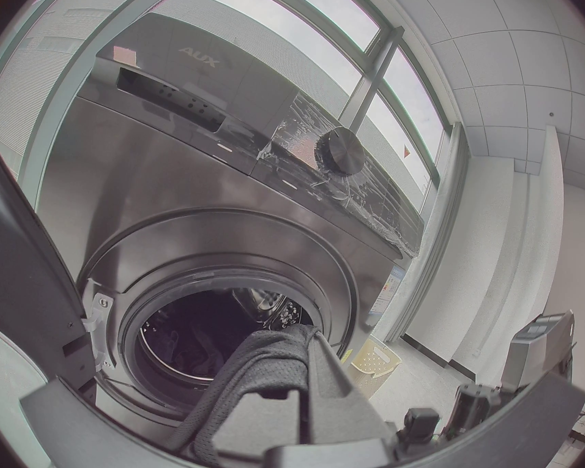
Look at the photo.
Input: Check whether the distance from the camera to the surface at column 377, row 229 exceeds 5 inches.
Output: yes
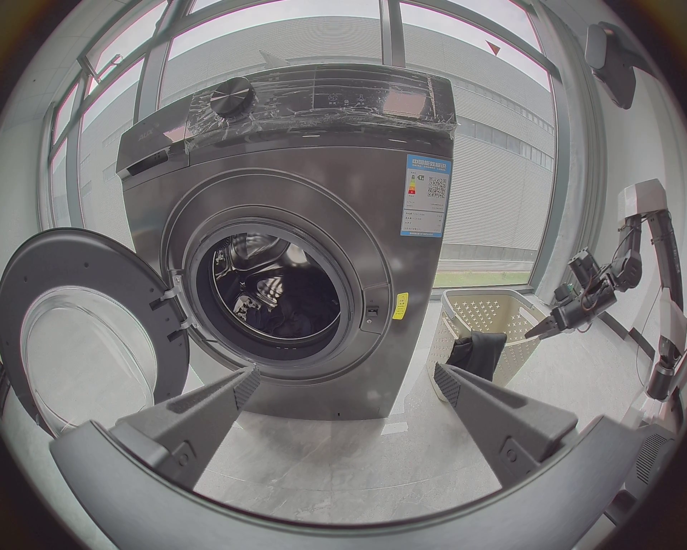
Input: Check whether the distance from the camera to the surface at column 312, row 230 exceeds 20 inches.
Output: no
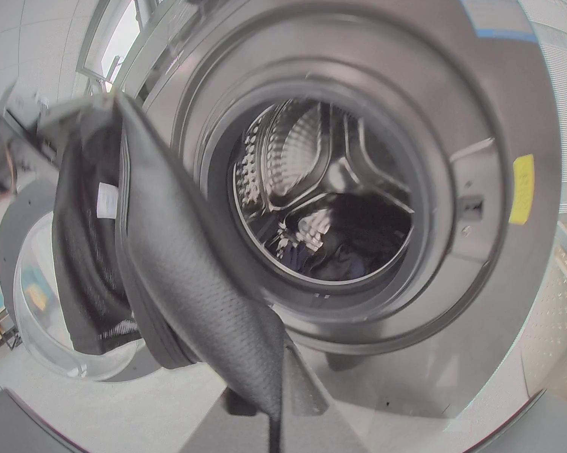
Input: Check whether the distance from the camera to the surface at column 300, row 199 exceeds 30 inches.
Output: no
